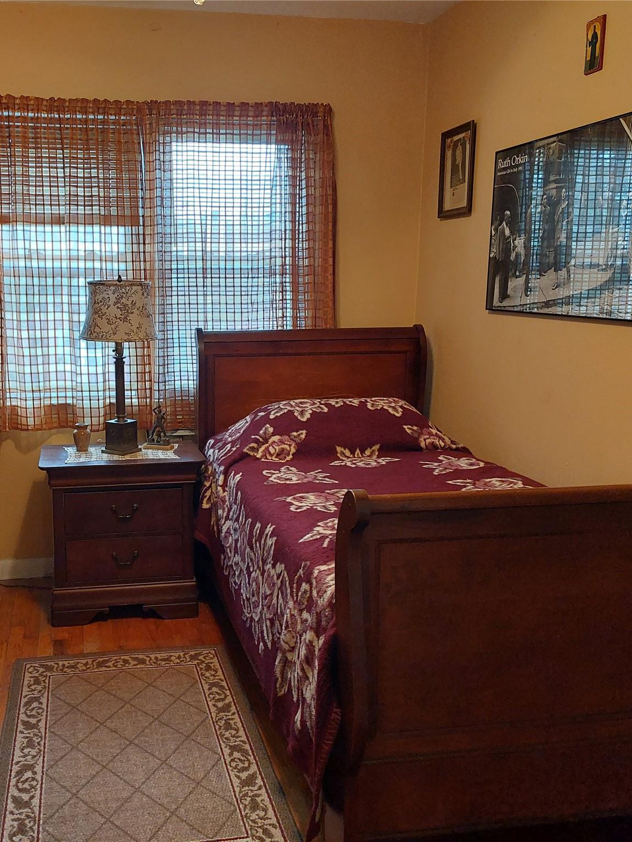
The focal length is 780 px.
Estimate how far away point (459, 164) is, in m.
3.228
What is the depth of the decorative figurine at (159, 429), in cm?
322.2
